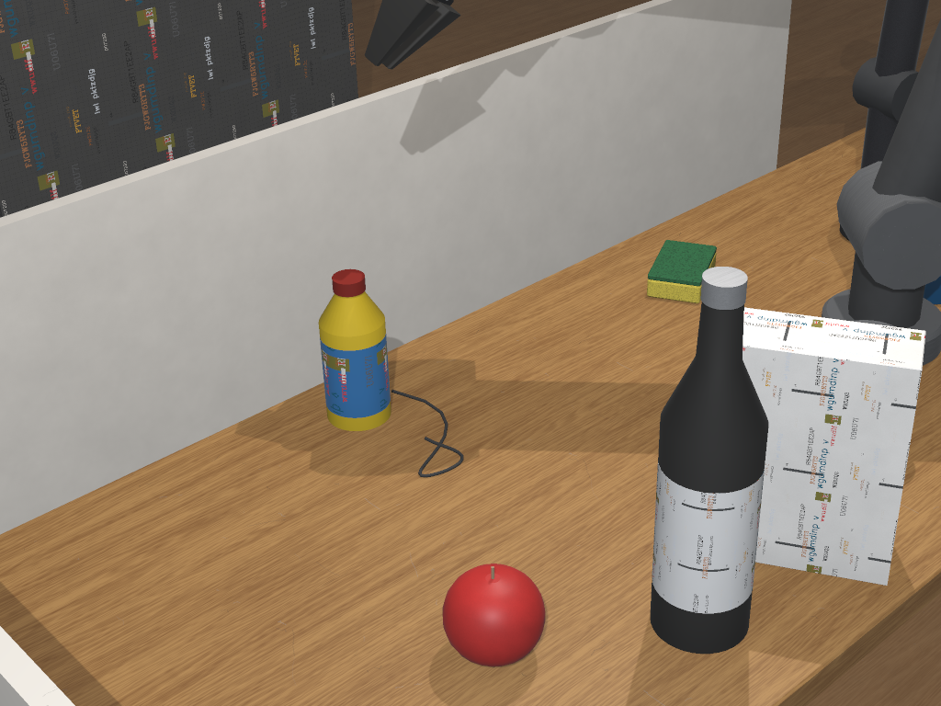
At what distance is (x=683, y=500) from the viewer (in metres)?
1.002

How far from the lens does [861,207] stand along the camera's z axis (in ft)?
4.465

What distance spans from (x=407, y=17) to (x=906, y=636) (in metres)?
1.391

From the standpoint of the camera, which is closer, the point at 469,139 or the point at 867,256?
the point at 867,256

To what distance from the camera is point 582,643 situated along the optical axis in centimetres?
108.0

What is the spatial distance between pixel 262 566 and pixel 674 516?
358 millimetres

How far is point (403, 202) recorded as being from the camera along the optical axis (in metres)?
1.789

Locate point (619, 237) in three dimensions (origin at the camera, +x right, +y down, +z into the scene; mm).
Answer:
(224, -173, 2122)

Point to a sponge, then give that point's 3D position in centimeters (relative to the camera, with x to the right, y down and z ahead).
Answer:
(680, 270), at (22.8, -8.9, 153.7)

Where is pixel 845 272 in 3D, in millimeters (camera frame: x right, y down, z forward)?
(420, -90, 1582)

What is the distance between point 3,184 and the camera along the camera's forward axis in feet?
9.102

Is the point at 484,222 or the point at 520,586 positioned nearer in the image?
the point at 520,586

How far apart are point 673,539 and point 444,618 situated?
17.8 centimetres

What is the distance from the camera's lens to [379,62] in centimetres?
126.6

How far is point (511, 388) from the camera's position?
4.570 ft

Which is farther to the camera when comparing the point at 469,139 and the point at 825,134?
the point at 825,134

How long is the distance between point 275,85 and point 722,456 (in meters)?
2.340

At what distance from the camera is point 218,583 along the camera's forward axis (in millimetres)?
1151
